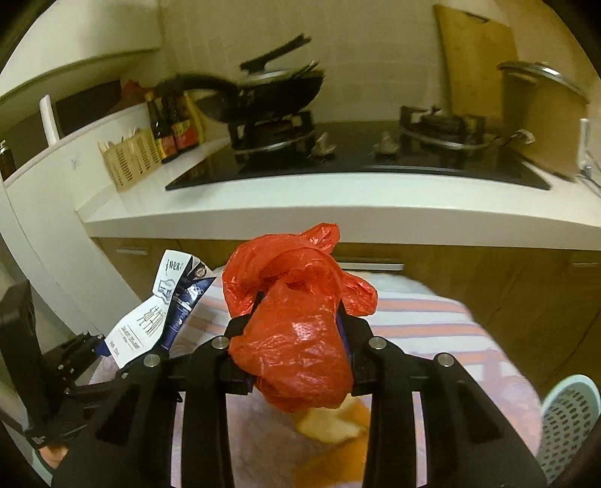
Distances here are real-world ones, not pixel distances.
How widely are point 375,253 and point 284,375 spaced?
0.246 meters

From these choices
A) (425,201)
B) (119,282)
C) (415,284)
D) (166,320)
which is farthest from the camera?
(119,282)

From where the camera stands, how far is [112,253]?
50.5cm

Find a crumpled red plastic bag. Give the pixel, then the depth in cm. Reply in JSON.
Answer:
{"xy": [297, 330], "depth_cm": 7.8}

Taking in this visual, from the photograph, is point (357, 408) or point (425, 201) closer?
point (357, 408)

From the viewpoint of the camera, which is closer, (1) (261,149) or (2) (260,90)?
(2) (260,90)

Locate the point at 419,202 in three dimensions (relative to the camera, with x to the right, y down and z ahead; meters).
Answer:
(0.130, -0.047, 0.224)

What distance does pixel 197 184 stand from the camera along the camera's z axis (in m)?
0.381

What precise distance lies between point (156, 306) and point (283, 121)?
1.607 ft

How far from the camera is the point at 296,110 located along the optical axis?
0.462 meters

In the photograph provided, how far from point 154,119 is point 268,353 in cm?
85.1

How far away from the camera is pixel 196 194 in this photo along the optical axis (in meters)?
0.346

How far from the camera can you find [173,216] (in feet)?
1.042

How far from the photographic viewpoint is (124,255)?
0.481 m

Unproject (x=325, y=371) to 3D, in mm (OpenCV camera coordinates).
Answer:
(9, 42, 69)

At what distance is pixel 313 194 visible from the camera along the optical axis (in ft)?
0.890

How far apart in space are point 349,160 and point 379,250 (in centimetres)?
13.9

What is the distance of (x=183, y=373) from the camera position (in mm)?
62
